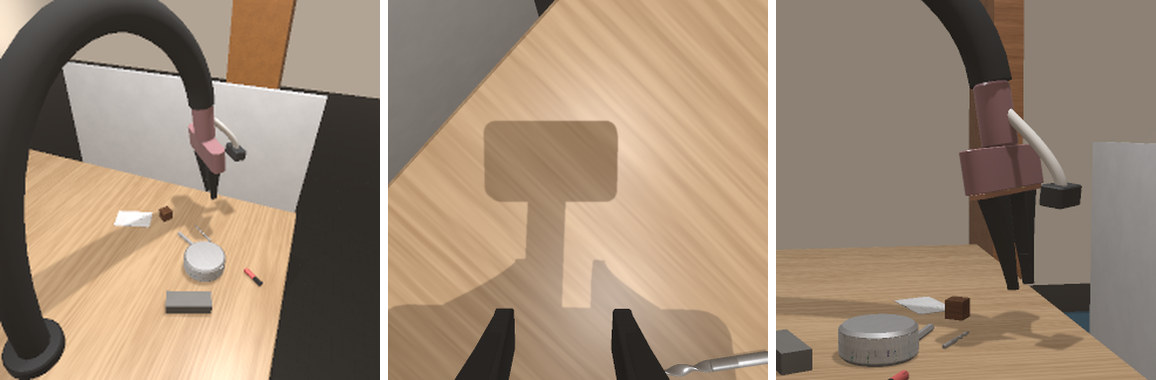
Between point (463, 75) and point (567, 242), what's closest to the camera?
point (567, 242)

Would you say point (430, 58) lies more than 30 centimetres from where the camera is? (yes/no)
yes

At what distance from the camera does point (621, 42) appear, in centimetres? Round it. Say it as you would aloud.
fifteen centimetres

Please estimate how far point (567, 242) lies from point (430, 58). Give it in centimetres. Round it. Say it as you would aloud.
fifty-nine centimetres

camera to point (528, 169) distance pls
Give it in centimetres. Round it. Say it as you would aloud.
fifteen centimetres

